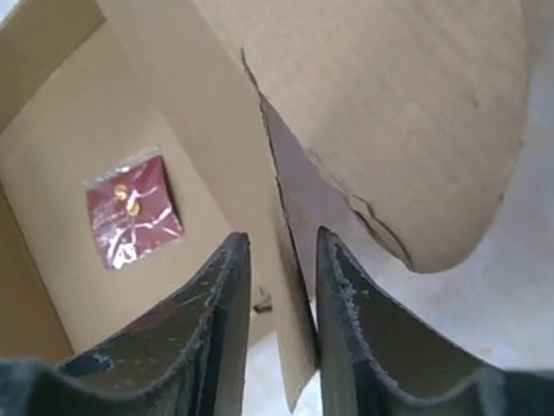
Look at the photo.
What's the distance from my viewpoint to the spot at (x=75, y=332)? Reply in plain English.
The camera is 0.447 metres from the spot at (x=75, y=332).

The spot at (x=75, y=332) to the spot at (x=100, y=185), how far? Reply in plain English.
The distance is about 0.105 metres.

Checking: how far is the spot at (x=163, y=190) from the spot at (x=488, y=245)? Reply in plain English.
0.208 metres or so.

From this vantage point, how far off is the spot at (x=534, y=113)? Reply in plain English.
About 0.309 metres from the camera.

